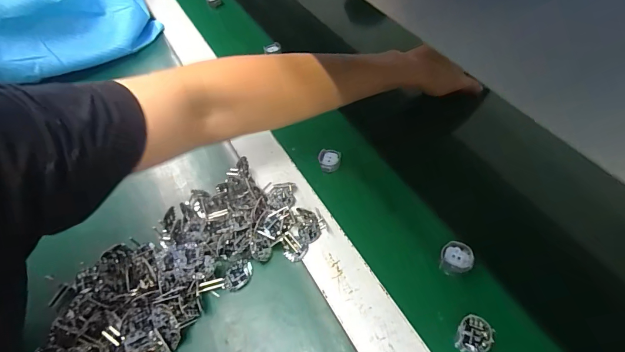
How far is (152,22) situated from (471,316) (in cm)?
63.5

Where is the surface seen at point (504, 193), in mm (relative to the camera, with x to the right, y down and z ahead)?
(442, 39, 775)

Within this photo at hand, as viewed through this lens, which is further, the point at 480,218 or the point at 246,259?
the point at 480,218

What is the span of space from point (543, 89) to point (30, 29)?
625mm

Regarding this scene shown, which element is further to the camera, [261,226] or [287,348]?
[261,226]

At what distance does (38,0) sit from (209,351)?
1.673ft

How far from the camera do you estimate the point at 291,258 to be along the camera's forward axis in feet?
1.121

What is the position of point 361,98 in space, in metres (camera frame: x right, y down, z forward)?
(0.057, -0.091, 0.396)

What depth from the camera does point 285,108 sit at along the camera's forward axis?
0.349 metres

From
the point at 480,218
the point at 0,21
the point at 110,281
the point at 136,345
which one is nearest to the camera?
the point at 136,345

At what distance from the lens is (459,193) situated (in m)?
0.824

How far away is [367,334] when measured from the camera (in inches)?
11.71

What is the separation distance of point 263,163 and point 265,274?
0.442ft

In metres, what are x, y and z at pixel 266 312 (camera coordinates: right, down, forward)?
(-0.041, 0.121, 0.319)

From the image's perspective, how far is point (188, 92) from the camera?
295 mm

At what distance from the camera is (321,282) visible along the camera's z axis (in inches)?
12.86

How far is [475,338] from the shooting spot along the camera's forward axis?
0.290 meters

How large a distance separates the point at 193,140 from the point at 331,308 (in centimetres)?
19.3

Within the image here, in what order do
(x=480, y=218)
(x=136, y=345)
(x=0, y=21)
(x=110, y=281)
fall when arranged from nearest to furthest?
(x=136, y=345), (x=110, y=281), (x=0, y=21), (x=480, y=218)

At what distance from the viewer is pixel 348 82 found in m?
0.376

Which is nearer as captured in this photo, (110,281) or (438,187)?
(110,281)

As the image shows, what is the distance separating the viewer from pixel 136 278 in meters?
0.342

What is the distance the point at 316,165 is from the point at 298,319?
184mm
